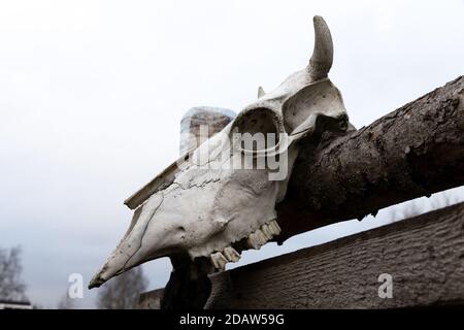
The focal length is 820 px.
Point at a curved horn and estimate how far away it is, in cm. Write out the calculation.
Position in the image: (321, 51)
Edges: (318, 79), (322, 18)
Apparent size = sqrt((322 - 318)^2 + (79 - 18)^2) = 61 px
True size: about 8.9 cm
Distance = focal length * true size / apparent size = 820 * 8.9 / 61 = 119.6 cm
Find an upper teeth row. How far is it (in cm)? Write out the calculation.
Position in the image: (251, 242)
Edges: (212, 264), (278, 226)
Apparent size = sqrt((278 - 212)^2 + (264 - 226)^2) = 76 px
True size: about 10.1 cm
Distance = focal length * true size / apparent size = 820 * 10.1 / 76 = 109.0 cm
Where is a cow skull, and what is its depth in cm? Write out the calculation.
Position in the image: (226, 188)
Edges: (90, 287), (331, 64)
Apparent size = sqrt((331 - 90)^2 + (287 - 64)^2) = 328 px
True size: about 44.3 cm
Distance = focal length * true size / apparent size = 820 * 44.3 / 328 = 110.8 cm
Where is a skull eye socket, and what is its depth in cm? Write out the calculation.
Position in the image: (257, 130)
Edges: (233, 139), (278, 122)
Apparent size = sqrt((278 - 233)^2 + (139 - 122)^2) = 48 px
True size: about 6.9 cm
Distance = focal length * true size / apparent size = 820 * 6.9 / 48 = 117.9 cm
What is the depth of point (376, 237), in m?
0.92
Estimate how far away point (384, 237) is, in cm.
91.1
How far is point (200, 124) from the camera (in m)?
1.34
